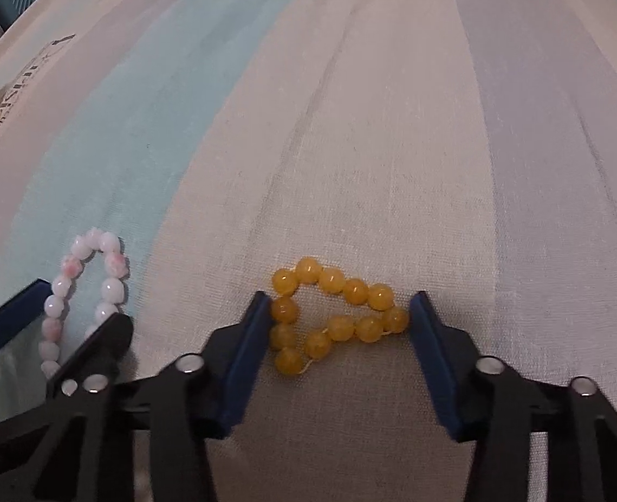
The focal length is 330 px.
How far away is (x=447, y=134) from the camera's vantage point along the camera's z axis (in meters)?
0.14

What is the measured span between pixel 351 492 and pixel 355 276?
0.267 ft

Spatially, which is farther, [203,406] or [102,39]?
[102,39]

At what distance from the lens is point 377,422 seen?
0.337ft

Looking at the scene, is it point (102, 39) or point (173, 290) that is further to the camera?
point (102, 39)

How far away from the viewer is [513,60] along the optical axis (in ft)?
0.54

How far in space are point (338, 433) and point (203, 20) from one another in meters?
0.31

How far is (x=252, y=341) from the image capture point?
9.7 cm

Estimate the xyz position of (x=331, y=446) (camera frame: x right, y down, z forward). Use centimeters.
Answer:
(0.6, 6.8, 10.2)

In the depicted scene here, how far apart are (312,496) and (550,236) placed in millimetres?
140

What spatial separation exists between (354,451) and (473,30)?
0.869ft

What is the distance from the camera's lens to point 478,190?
13.0 cm

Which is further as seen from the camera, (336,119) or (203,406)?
(336,119)

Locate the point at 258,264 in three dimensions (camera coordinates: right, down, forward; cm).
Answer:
(-2.0, 0.6, 13.1)

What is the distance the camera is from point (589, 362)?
9.3cm

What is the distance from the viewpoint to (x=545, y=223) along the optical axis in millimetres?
119

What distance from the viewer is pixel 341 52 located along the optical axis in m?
0.18
